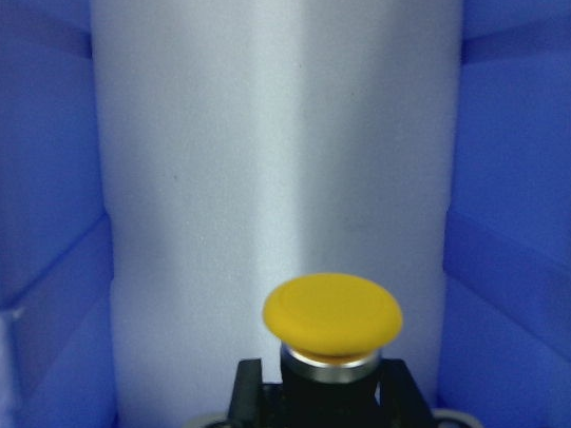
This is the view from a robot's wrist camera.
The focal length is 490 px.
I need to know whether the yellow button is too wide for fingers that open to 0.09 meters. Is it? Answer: nope
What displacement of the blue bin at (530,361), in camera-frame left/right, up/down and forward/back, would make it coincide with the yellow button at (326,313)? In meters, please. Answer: left by 0.082, up by 0.027 and back by 0.042
